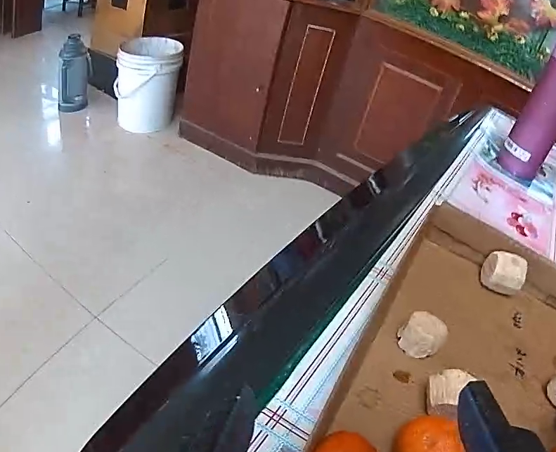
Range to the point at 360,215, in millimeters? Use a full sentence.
The point at 360,215 appears at a camera distance of 376mm.
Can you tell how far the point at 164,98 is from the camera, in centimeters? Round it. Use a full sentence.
Relative to the camera, the point at 164,98 sits at a depth of 181cm.
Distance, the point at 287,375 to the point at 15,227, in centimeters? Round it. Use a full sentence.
The Euclidean distance from the point at 287,375 to the point at 15,227 measures 142cm.
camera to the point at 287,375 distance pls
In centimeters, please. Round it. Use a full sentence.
The point at 287,375 lies at roughly 24cm from the camera.
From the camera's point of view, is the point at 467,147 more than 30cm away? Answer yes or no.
yes
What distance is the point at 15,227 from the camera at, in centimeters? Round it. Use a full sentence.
In camera coordinates, the point at 15,227 has a depth of 131cm.
